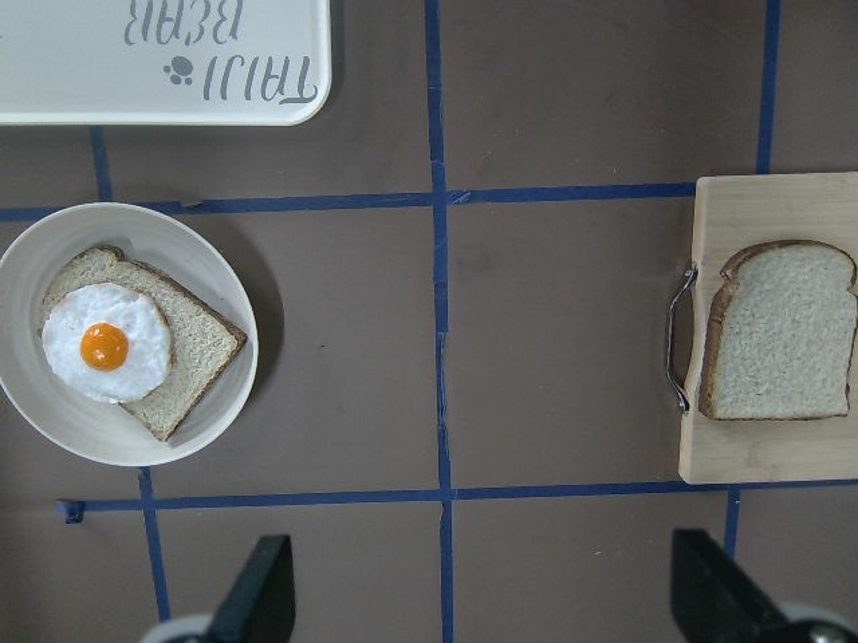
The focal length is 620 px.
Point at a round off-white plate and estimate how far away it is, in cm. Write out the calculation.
Location: (94, 429)
Opposite edges: (129, 205), (129, 465)
Size in pixels = 465 - 205 = 260 px
True size ≈ 19.8 cm
Depth = focal length × true size / size in pixels = 620 × 19.8 / 260 = 47.2 cm
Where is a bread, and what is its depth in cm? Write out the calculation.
Location: (784, 308)
Opposite edges: (772, 417), (790, 240)
Size in pixels = √((790 - 772)² + (417 - 240)²) = 178 px
True size ≈ 13.3 cm
Depth = focal length × true size / size in pixels = 620 × 13.3 / 178 = 46.3 cm
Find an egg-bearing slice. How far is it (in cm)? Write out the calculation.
Location: (105, 334)
Opposite edges: (45, 347), (169, 338)
Size in pixels = √((169 - 45)² + (347 - 338)²) = 124 px
True size ≈ 9.3 cm
Depth = focal length × true size / size in pixels = 620 × 9.3 / 124 = 46.5 cm
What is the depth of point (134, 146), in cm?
45.0
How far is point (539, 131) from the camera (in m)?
0.45
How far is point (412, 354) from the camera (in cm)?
48.5
